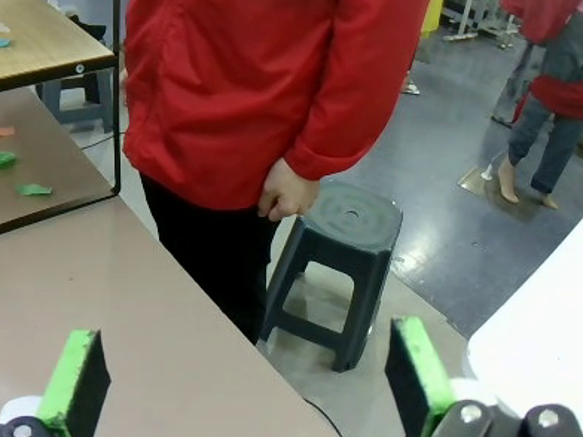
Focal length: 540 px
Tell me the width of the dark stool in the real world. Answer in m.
0.27
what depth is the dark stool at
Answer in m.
1.27
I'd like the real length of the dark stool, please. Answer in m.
0.43
